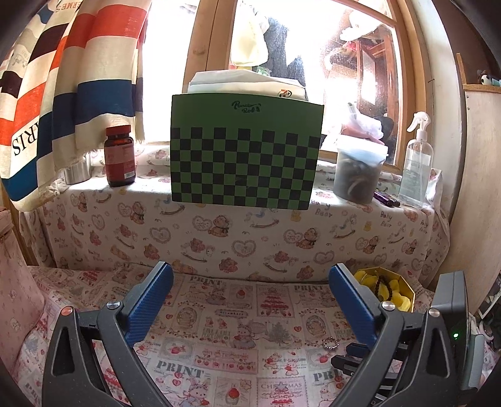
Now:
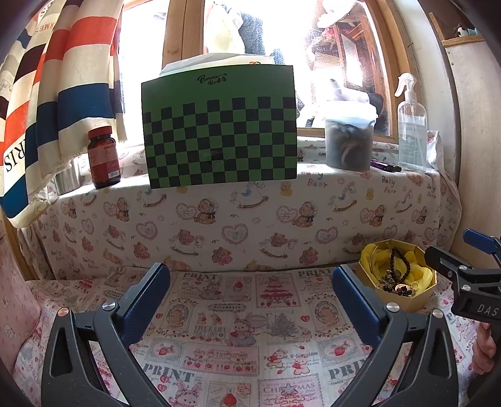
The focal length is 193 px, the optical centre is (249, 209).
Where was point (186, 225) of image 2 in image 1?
[199, 235]
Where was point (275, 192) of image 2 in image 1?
[286, 217]
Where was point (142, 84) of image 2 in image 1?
[174, 96]
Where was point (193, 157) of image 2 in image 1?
[218, 179]
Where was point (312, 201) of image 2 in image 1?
[317, 228]
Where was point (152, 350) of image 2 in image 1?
[164, 349]
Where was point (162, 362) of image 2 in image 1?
[175, 360]
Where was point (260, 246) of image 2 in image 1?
[264, 260]
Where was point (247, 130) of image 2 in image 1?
[272, 162]
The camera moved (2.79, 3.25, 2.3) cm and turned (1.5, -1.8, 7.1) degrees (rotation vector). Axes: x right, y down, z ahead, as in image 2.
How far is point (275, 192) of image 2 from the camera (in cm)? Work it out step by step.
Match in image 1: (286, 217)
Lens distortion: small
With the camera's turn undone = (286, 217) rotated by (-1.5, 1.8, -7.1) degrees = (293, 217)
Shift in y = 217 - 192 = 25 px
Pixels from centre = 217 - 209 = 8 px
Depth = (focal length · move down - pixels from centre · move ahead) / shift = (193 · 3.25 - 8 · 2.3) / 25 = (627.25 - 18.4) / 25 = 608.85 / 25 = 24.4 cm
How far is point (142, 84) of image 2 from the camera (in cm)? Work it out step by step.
Match in image 1: (174, 96)
Lens distortion: too large to triangulate
Depth ≈ 16.0 cm
